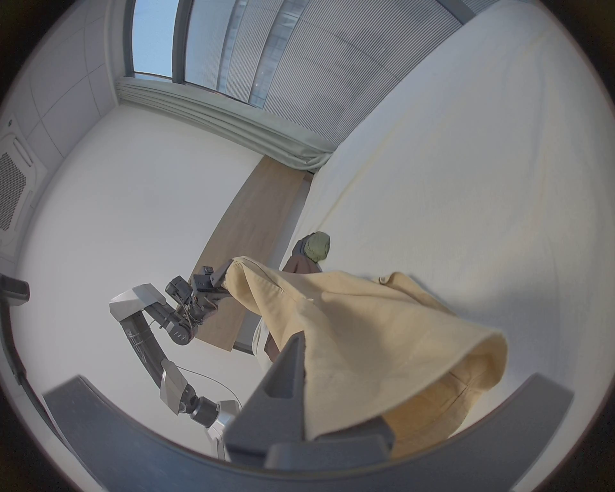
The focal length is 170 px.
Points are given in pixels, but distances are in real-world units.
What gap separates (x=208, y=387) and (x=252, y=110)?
6.102 feet

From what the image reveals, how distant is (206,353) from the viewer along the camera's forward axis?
2.505 ft

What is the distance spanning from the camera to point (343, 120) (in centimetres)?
100.9

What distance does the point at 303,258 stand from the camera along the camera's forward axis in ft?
1.998

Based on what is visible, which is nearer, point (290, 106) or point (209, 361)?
point (209, 361)

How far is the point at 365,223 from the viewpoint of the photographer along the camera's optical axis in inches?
16.03

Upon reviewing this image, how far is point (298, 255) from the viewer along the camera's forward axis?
25.22 inches

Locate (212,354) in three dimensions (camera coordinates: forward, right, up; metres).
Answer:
(0.773, -0.538, -0.617)

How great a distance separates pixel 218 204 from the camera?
1051mm

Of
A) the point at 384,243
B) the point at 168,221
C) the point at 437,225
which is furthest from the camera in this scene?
the point at 168,221

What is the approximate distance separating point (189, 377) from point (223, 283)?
0.924 metres

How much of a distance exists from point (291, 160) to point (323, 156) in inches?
10.07

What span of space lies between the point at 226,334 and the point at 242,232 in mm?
634

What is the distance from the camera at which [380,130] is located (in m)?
0.546

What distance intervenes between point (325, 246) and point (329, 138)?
106.7cm

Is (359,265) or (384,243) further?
(359,265)

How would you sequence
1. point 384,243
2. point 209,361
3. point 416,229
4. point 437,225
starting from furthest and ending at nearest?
point 209,361 > point 384,243 > point 416,229 > point 437,225

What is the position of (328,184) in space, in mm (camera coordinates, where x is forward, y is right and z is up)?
(863, 120, 339)

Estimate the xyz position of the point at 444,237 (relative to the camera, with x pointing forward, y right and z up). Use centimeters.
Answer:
(19.7, 20.0, 1.3)

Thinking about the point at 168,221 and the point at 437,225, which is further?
the point at 168,221

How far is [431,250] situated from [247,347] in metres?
1.033

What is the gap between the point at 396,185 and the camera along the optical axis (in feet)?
1.135

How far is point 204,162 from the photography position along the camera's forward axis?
109.3 centimetres
